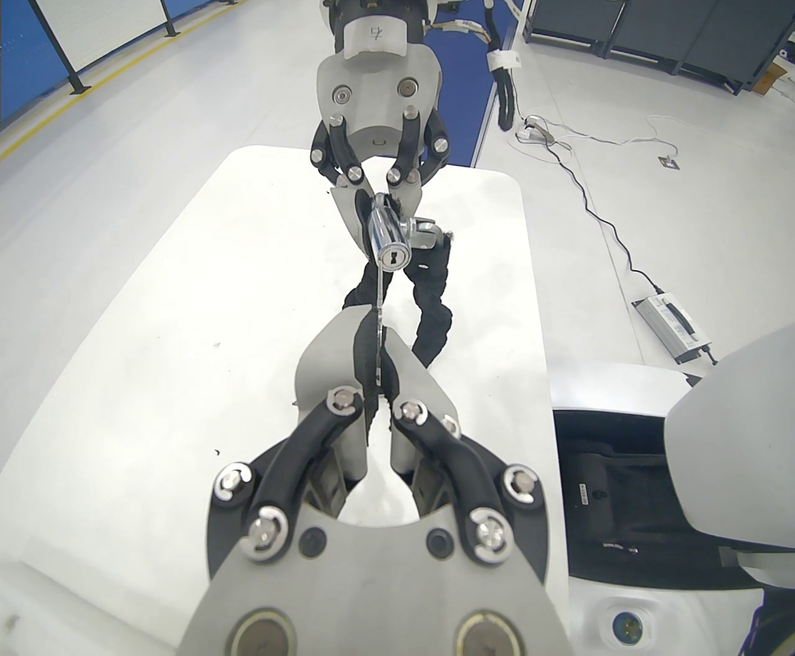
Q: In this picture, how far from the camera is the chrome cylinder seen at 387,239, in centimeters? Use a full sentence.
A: Relative to the camera, the chrome cylinder seen at 387,239 sits at a depth of 15.2 centimeters.
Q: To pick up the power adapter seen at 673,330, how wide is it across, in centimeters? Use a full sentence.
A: Width-wise, the power adapter seen at 673,330 comes in at 14.0 centimeters.
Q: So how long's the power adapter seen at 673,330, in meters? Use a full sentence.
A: In the real world, the longest dimension of the power adapter seen at 673,330 is about 0.272 meters.
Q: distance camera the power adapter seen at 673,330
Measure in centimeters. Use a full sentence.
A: The distance from the camera to the power adapter seen at 673,330 is 102.5 centimeters.
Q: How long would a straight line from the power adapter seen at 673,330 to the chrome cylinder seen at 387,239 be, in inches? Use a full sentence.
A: As the crow flies, the power adapter seen at 673,330 to the chrome cylinder seen at 387,239 is 54.4 inches.
